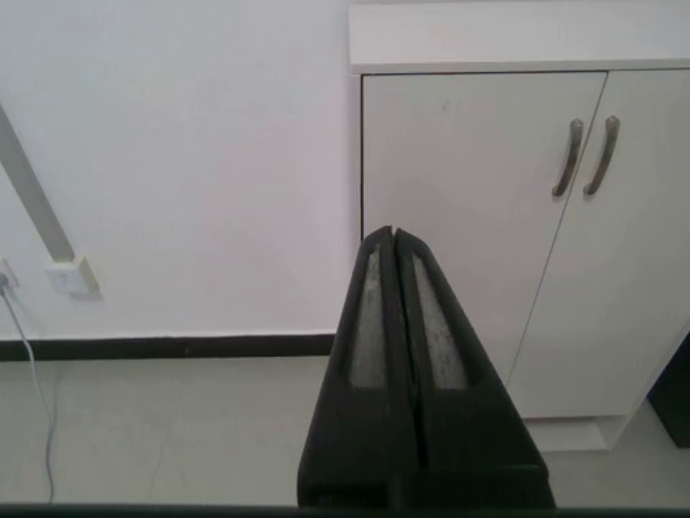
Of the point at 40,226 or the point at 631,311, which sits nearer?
the point at 631,311

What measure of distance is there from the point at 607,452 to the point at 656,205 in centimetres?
61.5

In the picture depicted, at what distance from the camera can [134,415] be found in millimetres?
1000

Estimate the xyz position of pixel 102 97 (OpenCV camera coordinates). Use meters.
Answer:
(-0.369, -0.247, 0.730)

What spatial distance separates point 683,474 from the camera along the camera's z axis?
2.943 feet

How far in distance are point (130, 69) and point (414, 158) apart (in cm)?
47.8

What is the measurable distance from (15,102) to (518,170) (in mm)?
744

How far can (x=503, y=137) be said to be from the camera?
481mm

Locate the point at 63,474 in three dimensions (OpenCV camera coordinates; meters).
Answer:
(-0.543, 0.416, 0.916)

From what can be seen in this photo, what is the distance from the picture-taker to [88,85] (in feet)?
2.358

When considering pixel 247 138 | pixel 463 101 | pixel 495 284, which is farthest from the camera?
pixel 247 138

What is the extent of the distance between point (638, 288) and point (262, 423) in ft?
2.395

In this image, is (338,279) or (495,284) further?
(338,279)

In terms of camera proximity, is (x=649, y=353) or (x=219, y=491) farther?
(x=219, y=491)

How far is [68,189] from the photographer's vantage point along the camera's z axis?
0.831 meters

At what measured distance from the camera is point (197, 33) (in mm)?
676

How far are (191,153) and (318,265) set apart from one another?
12.36 inches

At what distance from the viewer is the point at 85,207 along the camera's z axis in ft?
2.804

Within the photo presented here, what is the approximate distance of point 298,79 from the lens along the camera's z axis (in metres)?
0.714

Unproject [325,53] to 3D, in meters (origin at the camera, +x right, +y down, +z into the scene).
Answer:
(-0.028, -0.298, 0.691)

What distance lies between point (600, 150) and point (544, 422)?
2.101 ft

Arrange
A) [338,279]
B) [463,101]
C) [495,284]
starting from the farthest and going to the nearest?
[338,279]
[495,284]
[463,101]

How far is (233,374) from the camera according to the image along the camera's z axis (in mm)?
1065
